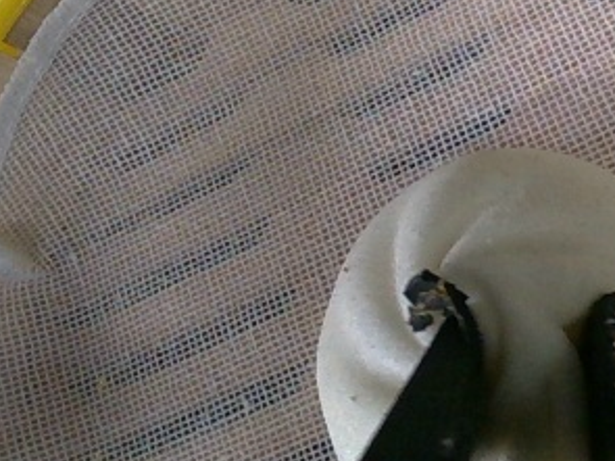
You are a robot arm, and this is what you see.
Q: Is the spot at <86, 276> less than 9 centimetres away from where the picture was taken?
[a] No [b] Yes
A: a
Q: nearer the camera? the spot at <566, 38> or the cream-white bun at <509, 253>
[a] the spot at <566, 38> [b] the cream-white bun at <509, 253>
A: b
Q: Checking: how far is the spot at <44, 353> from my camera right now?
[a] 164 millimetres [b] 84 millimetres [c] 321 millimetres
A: a
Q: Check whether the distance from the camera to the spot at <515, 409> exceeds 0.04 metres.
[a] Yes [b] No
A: a
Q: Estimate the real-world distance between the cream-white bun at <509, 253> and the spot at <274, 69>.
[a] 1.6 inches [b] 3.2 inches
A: b
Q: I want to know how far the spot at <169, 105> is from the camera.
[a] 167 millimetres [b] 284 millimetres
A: a
